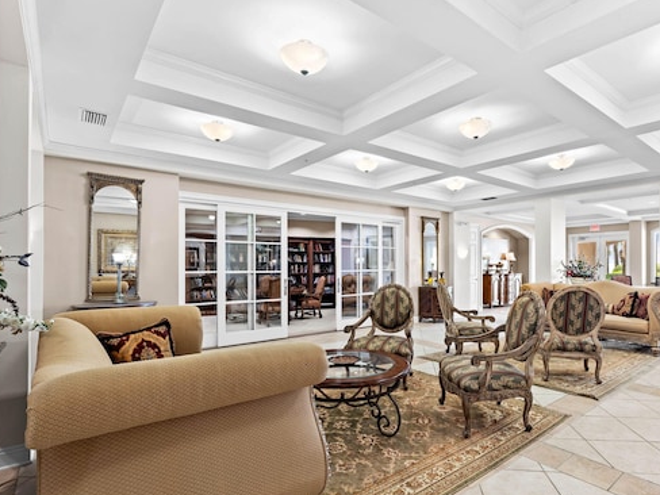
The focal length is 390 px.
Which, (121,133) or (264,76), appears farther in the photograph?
(121,133)

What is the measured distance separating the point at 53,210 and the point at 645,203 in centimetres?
1115

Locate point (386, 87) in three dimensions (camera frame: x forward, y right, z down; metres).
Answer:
(3.46, 0.51, -1.41)

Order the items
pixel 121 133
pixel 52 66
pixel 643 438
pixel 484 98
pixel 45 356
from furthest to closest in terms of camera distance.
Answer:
pixel 121 133, pixel 484 98, pixel 52 66, pixel 643 438, pixel 45 356

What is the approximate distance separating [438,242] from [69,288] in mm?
6548

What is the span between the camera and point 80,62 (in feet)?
9.38

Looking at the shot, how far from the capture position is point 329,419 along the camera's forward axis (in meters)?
2.99

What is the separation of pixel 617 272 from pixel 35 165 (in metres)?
12.9

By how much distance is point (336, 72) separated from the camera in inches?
128

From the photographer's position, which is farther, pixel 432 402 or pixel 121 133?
pixel 121 133

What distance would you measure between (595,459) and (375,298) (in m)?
2.55

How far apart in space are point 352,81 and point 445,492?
310cm

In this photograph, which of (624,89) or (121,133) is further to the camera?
(121,133)

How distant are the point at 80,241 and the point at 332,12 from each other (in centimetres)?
388

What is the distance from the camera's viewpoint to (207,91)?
11.0 ft

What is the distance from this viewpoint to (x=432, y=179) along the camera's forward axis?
5.99 m

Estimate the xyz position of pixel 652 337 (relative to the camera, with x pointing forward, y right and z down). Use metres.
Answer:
(4.69, 4.25, 1.18)

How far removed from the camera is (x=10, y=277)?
2524 millimetres

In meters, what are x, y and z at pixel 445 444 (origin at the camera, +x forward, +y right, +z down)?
(2.49, 0.77, 1.31)

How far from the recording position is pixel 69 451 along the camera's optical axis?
1211 mm

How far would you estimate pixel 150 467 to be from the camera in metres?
1.30

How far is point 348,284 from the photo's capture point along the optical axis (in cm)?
760

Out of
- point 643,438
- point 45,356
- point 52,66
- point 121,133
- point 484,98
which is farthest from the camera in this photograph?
point 121,133
